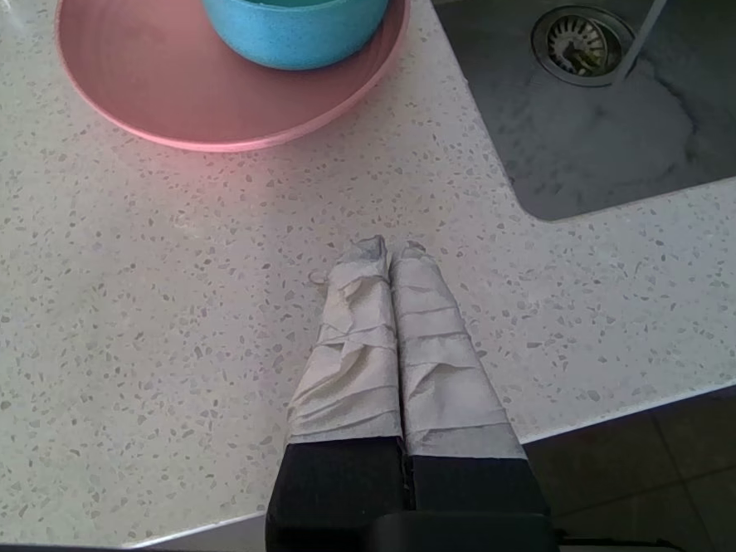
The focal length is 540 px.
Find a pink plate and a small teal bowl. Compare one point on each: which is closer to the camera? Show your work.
Pink plate: pixel (158, 74), depth ≈ 31.3 cm
Small teal bowl: pixel (294, 22), depth ≈ 26.6 cm
Depths: 26.6 < 31.3
Closer to the camera: small teal bowl
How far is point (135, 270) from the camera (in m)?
0.282
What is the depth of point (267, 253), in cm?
28.3
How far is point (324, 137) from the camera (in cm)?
30.5
